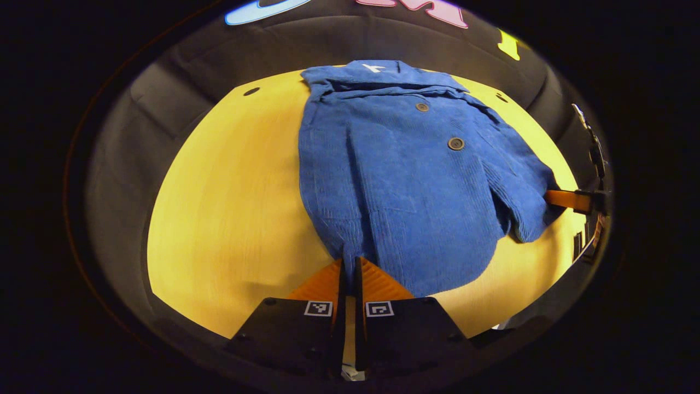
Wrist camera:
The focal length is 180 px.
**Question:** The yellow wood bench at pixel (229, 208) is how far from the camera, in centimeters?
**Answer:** 19.1cm.

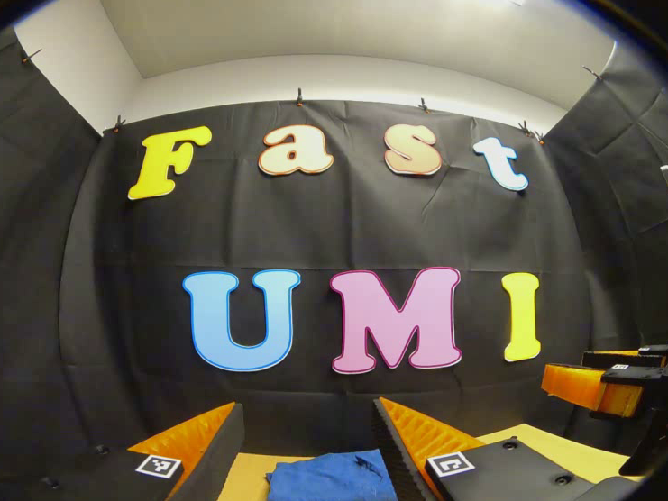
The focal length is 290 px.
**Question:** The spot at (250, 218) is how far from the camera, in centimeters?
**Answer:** 77.2cm.

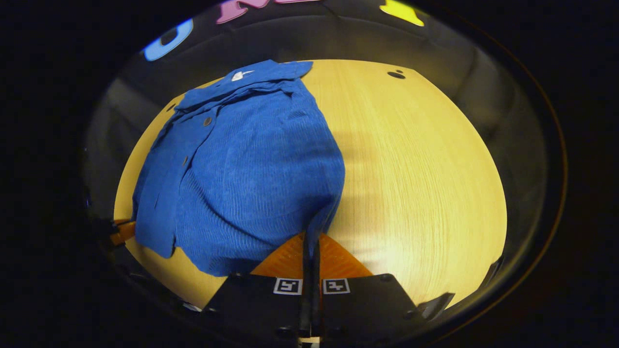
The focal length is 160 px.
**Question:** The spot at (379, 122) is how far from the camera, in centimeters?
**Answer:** 20.9cm.

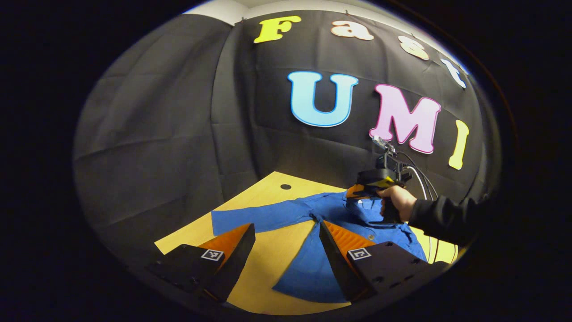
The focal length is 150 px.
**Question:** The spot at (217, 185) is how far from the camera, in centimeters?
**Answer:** 81.0cm.

